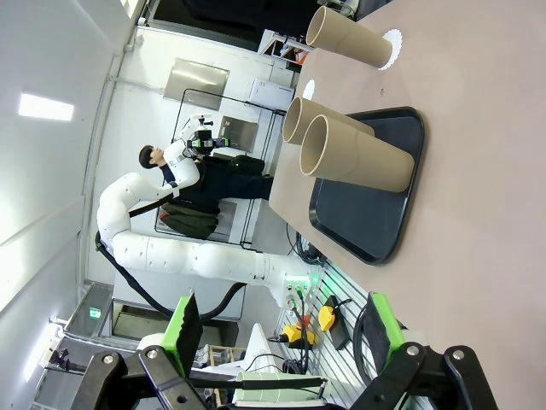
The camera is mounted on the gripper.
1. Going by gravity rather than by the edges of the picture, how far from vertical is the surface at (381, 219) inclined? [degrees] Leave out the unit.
89
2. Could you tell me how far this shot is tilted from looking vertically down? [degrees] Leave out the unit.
73
